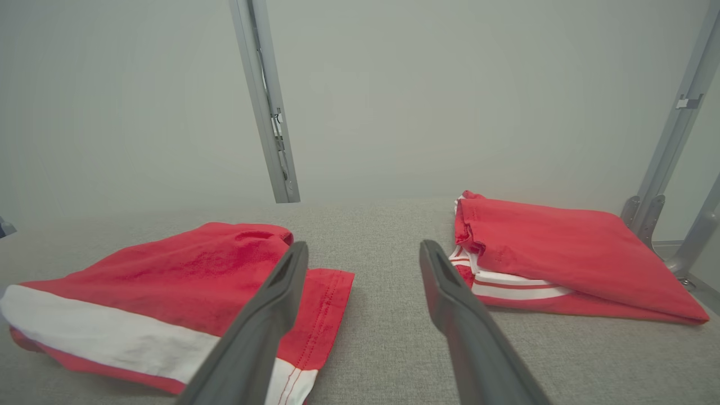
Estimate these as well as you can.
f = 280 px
<question>Is it the spot at x=369, y=258 or the spot at x=272, y=350 that's farther from the camera?
Options: the spot at x=272, y=350 | the spot at x=369, y=258</question>
<answer>the spot at x=369, y=258</answer>
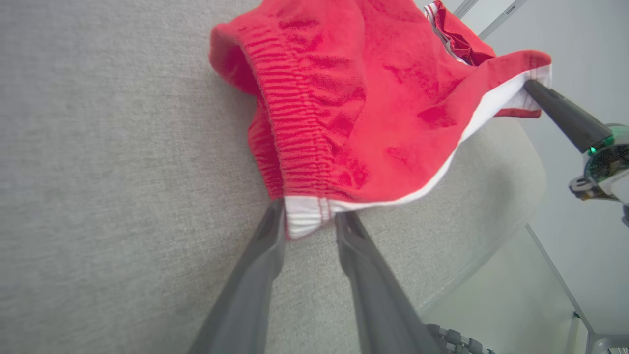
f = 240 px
<question>Is it the spot at x=467, y=58 or the spot at x=114, y=305 that's farther from the camera?
Options: the spot at x=467, y=58 | the spot at x=114, y=305</question>
<answer>the spot at x=467, y=58</answer>
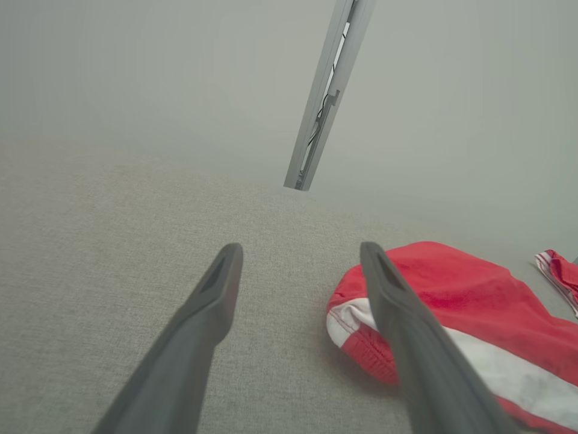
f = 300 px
<question>Is it the spot at x=117, y=44 or the spot at x=291, y=387 that's farther from the camera?
Options: the spot at x=117, y=44 | the spot at x=291, y=387</question>
<answer>the spot at x=117, y=44</answer>
